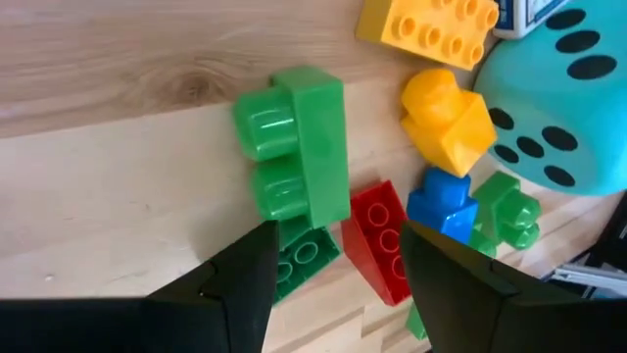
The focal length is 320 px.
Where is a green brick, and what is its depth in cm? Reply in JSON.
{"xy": [290, 124], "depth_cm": 11.6}
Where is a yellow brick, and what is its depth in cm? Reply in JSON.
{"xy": [438, 28], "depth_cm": 13.4}
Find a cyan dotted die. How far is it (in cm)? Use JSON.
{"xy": [552, 84], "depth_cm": 15.2}
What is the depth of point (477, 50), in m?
0.15
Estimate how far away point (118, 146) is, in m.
0.12
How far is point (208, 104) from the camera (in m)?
0.13
